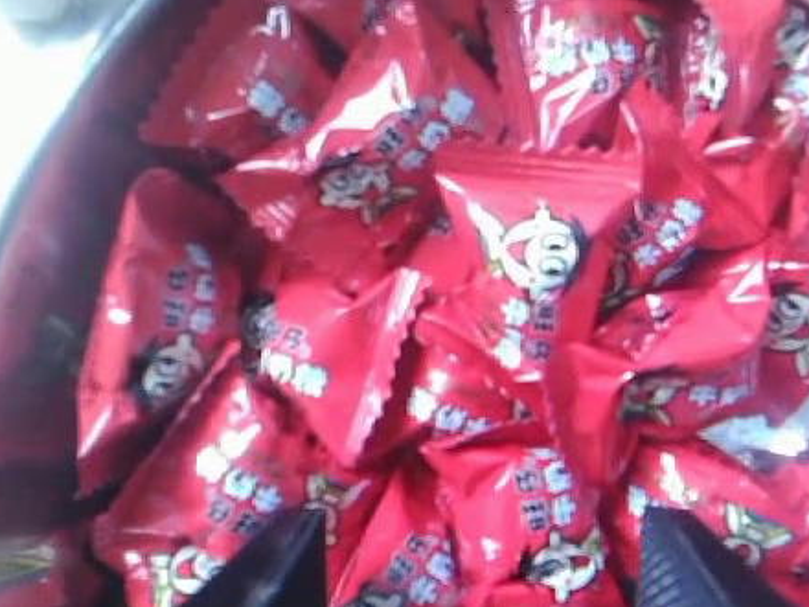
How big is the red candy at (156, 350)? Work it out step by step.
Physical size ≈ 4.3 cm
Opposite edges: (122, 477), (201, 190)
Apparent size = √((201 − 122)² + (477 − 190)²) = 298 px
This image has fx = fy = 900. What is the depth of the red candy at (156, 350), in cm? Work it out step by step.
Distance from the camera = focal length × physical size / apparent size = 900 × 4.3 / 298 = 13.0 cm
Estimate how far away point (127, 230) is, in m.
0.126
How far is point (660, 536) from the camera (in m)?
0.107
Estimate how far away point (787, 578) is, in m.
0.135
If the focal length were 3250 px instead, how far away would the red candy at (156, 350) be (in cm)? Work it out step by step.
Distance from the camera = focal length × physical size / apparent size = 3250 × 4.3 / 298 = 46.9 cm
